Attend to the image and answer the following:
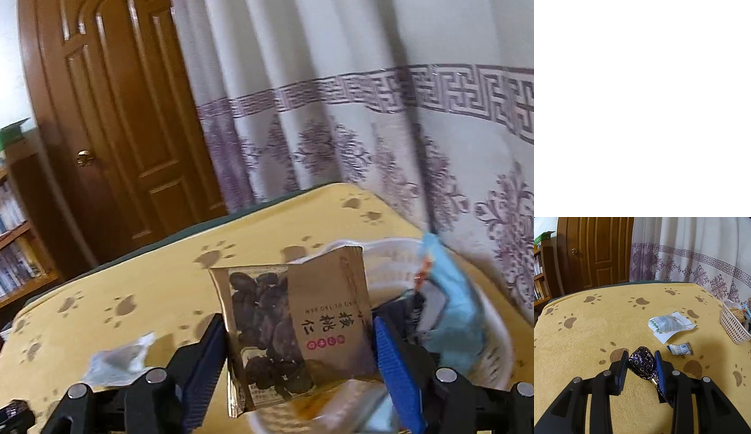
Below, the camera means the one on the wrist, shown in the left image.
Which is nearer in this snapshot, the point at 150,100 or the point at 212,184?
the point at 150,100

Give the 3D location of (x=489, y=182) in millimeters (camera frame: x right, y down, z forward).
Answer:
(204, -39, 206)

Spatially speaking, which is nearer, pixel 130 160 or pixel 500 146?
pixel 500 146

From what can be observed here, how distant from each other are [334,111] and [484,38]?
1.104 feet

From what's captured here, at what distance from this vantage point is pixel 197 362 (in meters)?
0.079

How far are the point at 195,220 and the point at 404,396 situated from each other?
52.31 inches

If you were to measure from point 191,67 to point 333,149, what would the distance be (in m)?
0.600

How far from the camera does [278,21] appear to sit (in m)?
0.466

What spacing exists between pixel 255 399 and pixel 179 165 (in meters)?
1.238

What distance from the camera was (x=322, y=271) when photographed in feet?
0.370

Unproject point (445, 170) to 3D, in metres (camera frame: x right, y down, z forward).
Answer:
(0.190, -0.056, 0.265)

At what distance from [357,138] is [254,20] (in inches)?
12.42

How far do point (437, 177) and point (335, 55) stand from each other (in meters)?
0.248

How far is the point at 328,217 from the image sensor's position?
0.434 m

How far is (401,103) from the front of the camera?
26.5cm

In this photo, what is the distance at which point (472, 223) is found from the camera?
0.247 m

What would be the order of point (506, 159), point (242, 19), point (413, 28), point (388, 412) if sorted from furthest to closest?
1. point (242, 19)
2. point (413, 28)
3. point (506, 159)
4. point (388, 412)

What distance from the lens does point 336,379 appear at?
9.6cm

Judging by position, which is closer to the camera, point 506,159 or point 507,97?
point 507,97

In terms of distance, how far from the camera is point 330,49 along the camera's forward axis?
0.391 meters

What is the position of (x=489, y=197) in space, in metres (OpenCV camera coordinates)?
(0.210, -0.025, 0.214)

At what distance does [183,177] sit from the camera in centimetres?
125.3

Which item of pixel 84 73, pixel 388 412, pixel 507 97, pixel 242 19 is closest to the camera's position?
pixel 388 412
